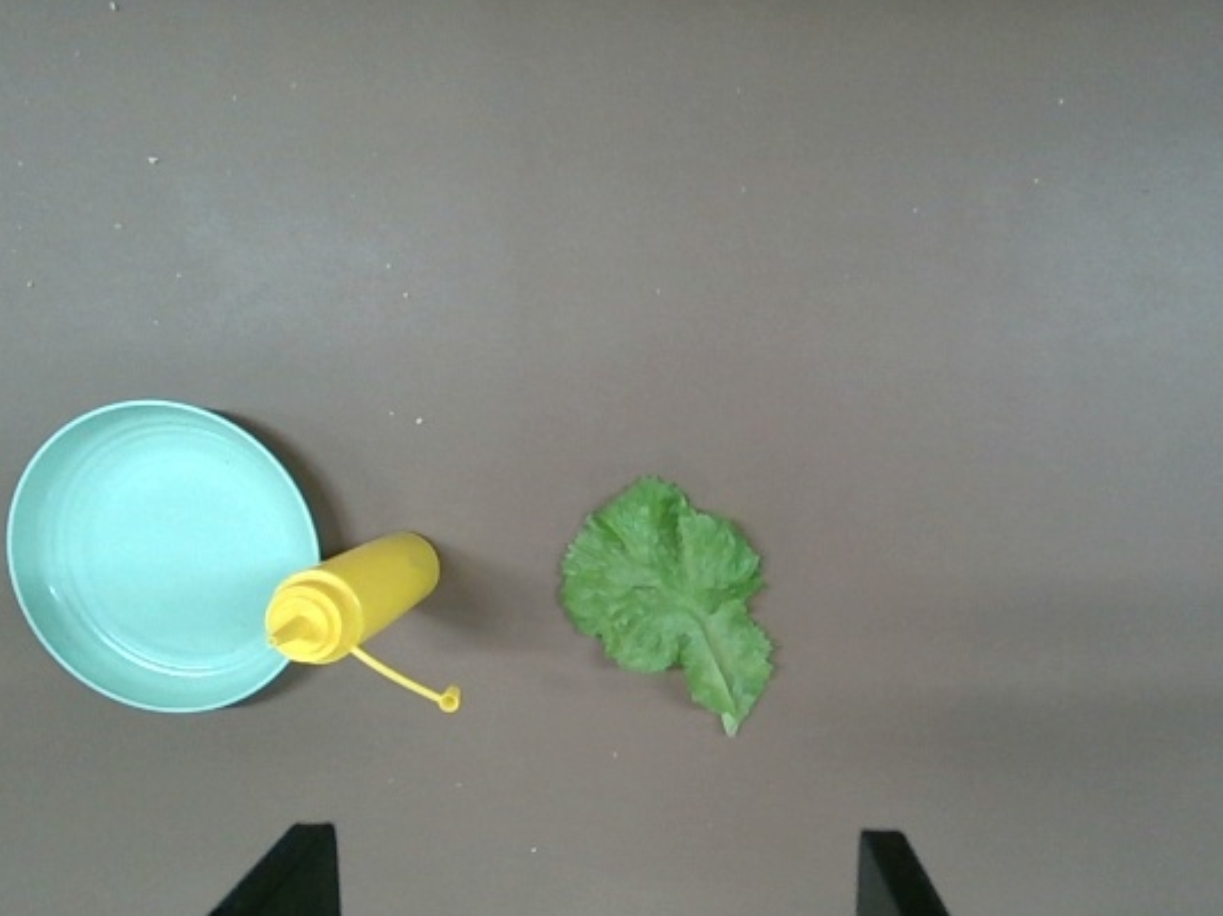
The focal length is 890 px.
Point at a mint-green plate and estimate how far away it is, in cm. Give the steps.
Pixel: (159, 550)
Edge pixels: (112, 700), (203, 409)
Apparent size = sqrt((203 - 112)**2 + (700 - 409)**2) = 305 px
Real size ~ 19.9 cm
Depth = focal length * real size / apparent size = 890 * 19.9 / 305 = 58.1 cm
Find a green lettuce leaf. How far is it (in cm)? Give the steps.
Pixel: (665, 594)
Edge pixels: (581, 531), (773, 659)
Apparent size = sqrt((773 - 581)**2 + (659 - 531)**2) = 231 px
Real size ~ 14.6 cm
Depth = focal length * real size / apparent size = 890 * 14.6 / 231 = 56.3 cm
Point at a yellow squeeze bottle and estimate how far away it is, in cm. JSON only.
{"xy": [351, 598], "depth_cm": 42.5}
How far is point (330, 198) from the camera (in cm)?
53.5
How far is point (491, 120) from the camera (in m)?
0.53
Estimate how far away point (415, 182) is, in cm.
53.2
